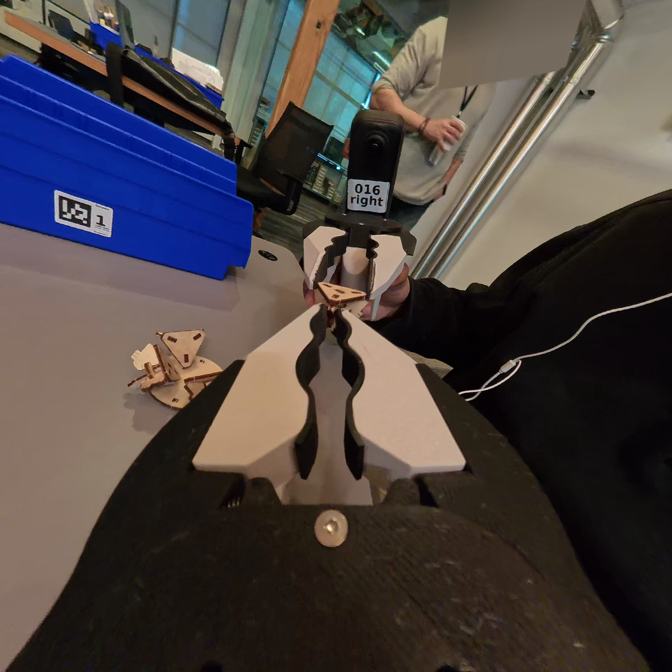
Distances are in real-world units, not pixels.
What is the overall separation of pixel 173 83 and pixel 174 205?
4.302 ft

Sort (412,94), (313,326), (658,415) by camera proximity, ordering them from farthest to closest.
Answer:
(412,94) > (658,415) > (313,326)

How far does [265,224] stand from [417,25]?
2756 mm

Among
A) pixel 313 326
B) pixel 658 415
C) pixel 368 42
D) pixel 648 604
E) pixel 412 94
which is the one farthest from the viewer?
pixel 368 42

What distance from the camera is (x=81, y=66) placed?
1129 mm

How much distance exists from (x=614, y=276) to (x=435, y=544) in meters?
0.313

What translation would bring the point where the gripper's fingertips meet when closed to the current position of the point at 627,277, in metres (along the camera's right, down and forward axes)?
(0.246, -0.035, 0.086)

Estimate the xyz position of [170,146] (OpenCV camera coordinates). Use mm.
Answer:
(-231, -265, 394)

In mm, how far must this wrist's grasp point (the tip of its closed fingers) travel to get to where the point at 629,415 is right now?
228

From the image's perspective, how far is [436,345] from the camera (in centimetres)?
39.0

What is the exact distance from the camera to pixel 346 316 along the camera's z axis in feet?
0.403

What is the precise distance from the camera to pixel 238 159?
2.026 meters

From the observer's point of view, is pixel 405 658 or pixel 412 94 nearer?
pixel 405 658

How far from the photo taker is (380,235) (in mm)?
241

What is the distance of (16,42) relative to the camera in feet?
11.671

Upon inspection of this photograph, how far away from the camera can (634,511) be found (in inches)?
7.25

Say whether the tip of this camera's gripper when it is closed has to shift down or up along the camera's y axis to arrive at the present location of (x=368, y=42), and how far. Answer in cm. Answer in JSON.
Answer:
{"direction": "up", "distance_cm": 463.7}

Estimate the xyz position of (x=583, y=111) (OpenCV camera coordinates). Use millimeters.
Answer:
(1959, -1771, 2227)

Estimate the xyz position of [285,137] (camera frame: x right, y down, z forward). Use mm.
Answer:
(-363, -1437, 2036)

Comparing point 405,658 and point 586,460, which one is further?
point 586,460

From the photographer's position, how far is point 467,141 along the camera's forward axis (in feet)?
4.604

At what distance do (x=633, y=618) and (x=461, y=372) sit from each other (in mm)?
235

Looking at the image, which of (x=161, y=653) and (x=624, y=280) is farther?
(x=624, y=280)

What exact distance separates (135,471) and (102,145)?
0.285m

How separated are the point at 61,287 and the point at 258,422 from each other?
25.3cm

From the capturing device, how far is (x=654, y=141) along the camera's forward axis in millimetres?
1875

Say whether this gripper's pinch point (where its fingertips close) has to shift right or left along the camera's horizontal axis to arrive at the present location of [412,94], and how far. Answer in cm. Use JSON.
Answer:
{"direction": "right", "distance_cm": 33.7}
